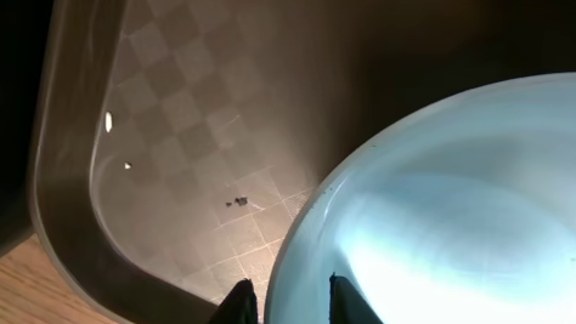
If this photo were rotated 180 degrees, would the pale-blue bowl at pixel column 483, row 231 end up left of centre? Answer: Yes.
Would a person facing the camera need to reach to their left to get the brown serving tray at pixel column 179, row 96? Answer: No.
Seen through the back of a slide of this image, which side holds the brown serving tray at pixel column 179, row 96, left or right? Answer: Right.
